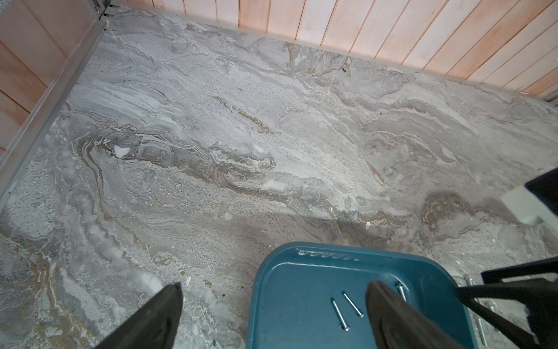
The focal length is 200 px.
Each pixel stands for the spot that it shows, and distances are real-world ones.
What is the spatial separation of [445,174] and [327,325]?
0.334 m

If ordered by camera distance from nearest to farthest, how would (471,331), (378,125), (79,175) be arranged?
(471,331) → (79,175) → (378,125)

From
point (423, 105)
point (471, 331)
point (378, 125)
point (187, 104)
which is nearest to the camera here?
point (471, 331)

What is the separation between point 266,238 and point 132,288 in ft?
0.537

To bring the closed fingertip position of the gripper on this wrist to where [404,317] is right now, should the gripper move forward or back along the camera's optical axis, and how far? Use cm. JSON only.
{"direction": "back", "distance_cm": 2.7}

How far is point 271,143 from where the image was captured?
0.328 m

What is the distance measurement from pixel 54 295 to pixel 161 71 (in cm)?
32.9

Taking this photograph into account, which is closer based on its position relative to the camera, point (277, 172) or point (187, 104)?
point (277, 172)

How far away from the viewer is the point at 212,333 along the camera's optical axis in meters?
0.221

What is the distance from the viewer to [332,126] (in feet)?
1.191

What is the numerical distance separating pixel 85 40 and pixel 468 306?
0.678 m

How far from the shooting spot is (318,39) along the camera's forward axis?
0.458 metres

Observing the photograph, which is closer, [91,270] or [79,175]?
[91,270]

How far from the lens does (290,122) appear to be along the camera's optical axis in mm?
351

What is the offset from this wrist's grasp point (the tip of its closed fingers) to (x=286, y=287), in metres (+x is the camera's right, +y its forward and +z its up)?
(0.014, 0.151, -0.079)

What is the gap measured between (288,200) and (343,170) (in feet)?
0.365

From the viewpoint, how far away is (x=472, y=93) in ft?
1.564

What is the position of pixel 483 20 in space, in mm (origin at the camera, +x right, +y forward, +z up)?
(427, 400, 302)

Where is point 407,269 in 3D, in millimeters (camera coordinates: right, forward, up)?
(168, 247, -108)

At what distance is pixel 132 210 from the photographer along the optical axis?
255 millimetres

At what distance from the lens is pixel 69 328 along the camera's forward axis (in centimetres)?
20.3

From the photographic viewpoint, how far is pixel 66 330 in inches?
7.95

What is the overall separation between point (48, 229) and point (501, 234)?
0.669m

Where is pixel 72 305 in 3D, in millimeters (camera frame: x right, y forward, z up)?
(-218, 210, -129)

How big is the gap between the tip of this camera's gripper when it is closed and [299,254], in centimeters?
15.6

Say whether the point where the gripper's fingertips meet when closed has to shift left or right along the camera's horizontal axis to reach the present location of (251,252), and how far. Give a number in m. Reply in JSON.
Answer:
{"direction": "left", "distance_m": 0.031}

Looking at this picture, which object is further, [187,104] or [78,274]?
[187,104]
